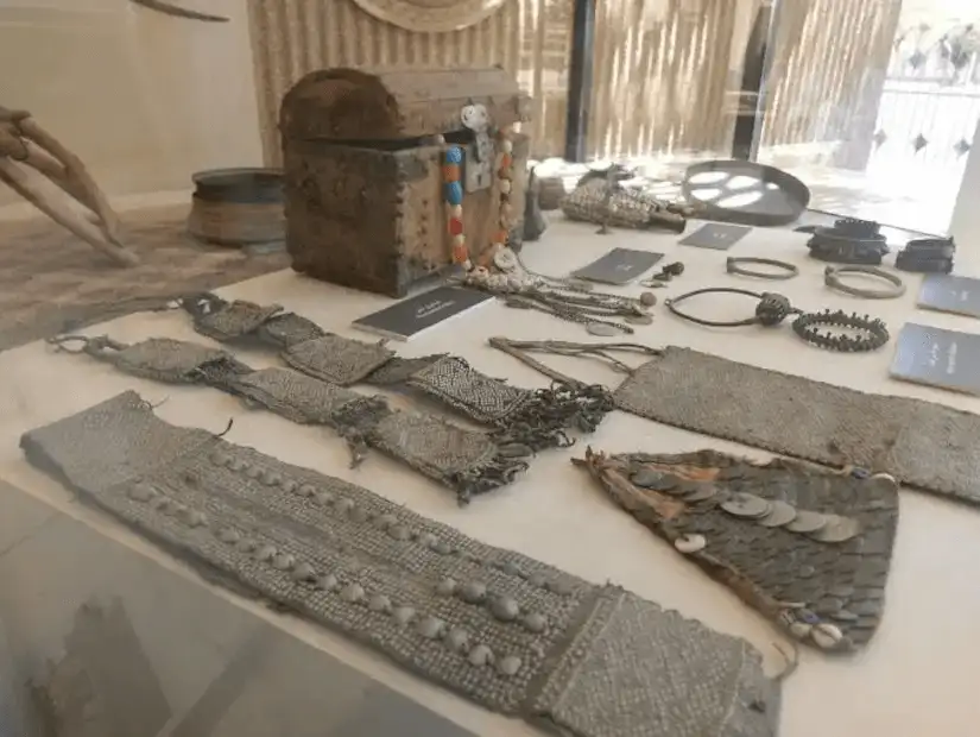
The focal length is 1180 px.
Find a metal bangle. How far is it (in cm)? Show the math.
Location: (763, 309)
Edges: (664, 303), (800, 310)
Apparent span = √((800 - 664)² + (310 - 303)²) = 136 px
True span ≈ 12.8 cm
Depth = focal length × true span / apparent span = 1180 × 12.8 / 136 = 111.1 cm
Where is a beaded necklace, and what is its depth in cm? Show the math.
Location: (457, 197)
Edges: (465, 269), (500, 128)
Apparent span = √((500 - 465)² + (269 - 128)²) = 145 px
True span ≈ 15.1 cm
Depth = focal length × true span / apparent span = 1180 × 15.1 / 145 = 122.9 cm
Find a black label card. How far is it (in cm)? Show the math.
Location: (619, 266)
Edges: (573, 275), (663, 256)
Apparent span = √((663 - 573)² + (275 - 256)²) = 92 px
True span ≈ 10.2 cm
Depth = focal length × true span / apparent span = 1180 × 10.2 / 92 = 130.8 cm
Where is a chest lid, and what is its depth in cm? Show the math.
Location: (396, 102)
Edges: (282, 109), (526, 95)
Apparent span = √((526 - 282)² + (109 - 95)²) = 244 px
True span ≈ 24.3 cm
Depth = focal length × true span / apparent span = 1180 × 24.3 / 244 = 117.5 cm
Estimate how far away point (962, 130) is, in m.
1.51
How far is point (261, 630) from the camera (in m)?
0.76
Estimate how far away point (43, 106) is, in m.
1.14
